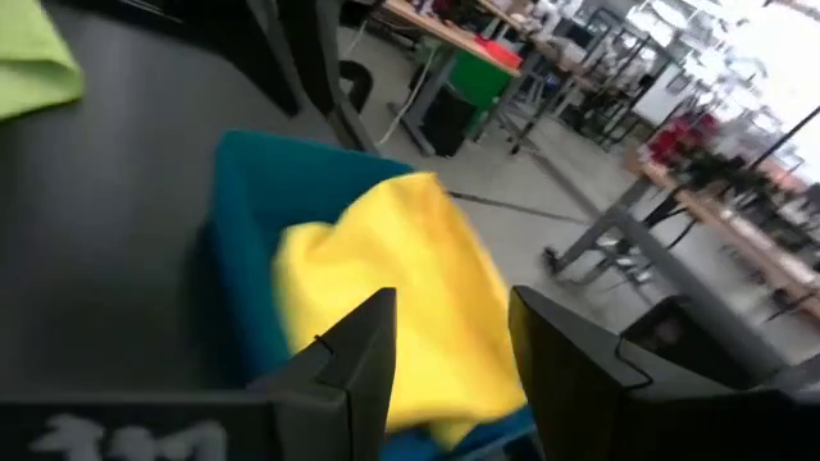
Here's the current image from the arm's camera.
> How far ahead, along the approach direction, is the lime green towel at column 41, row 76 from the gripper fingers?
23.2 cm
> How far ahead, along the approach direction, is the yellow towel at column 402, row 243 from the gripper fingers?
20.2 cm
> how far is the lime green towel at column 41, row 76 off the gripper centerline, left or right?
left by 29.0 cm
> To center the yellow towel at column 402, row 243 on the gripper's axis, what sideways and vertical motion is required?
left by 1.9 cm, down by 6.6 cm
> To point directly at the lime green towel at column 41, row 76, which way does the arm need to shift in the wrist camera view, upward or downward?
up
